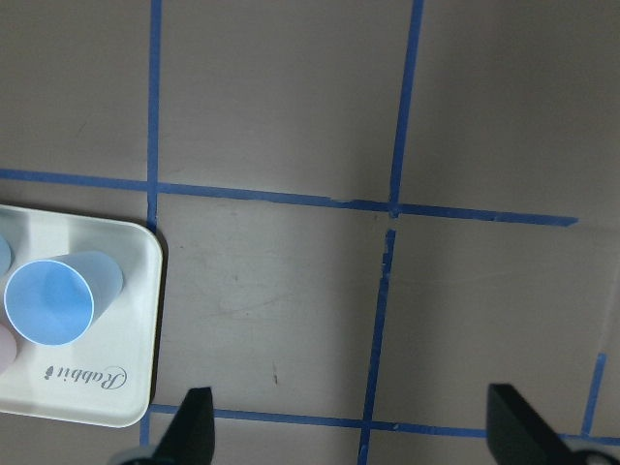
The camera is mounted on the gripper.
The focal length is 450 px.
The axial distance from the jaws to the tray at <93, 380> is 31 centimetres.
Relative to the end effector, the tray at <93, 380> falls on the left.
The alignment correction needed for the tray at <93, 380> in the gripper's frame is 25 centimetres left and 13 centimetres down.
